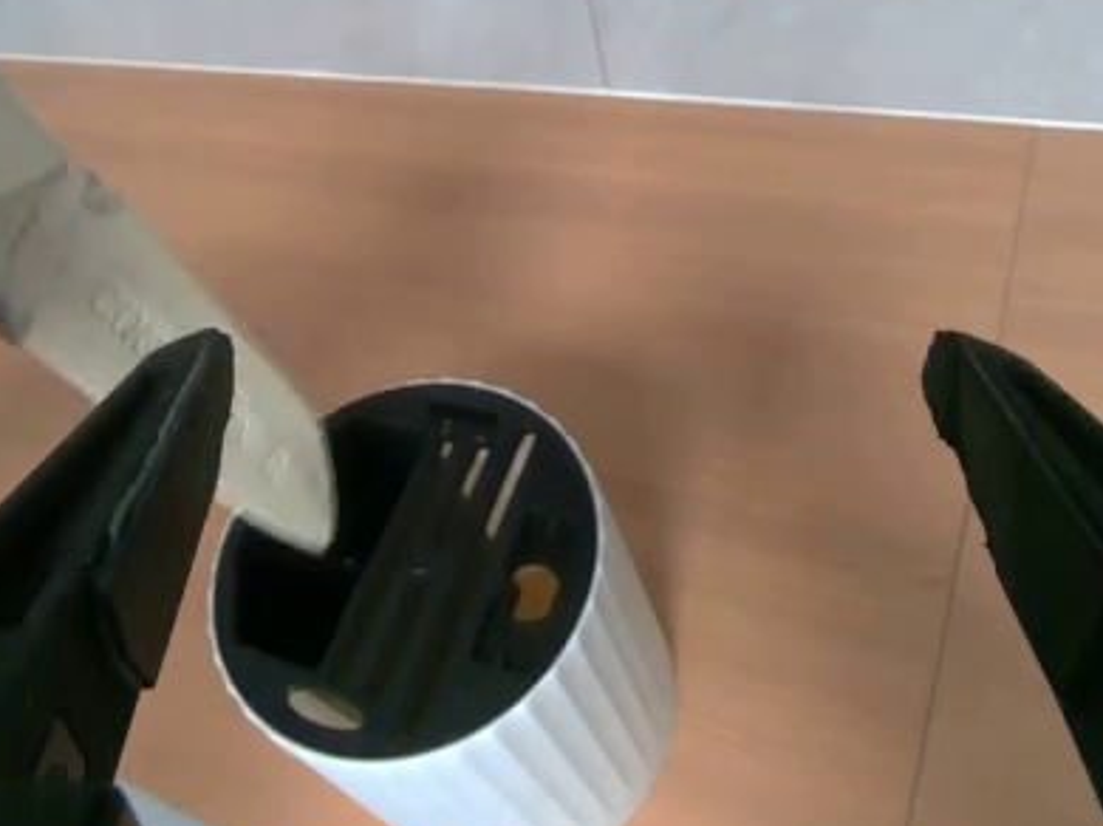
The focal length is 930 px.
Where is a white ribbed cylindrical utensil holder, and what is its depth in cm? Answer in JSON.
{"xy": [473, 700], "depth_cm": 30.7}
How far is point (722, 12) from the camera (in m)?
0.678
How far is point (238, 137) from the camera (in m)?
0.914
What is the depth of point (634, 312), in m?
0.667
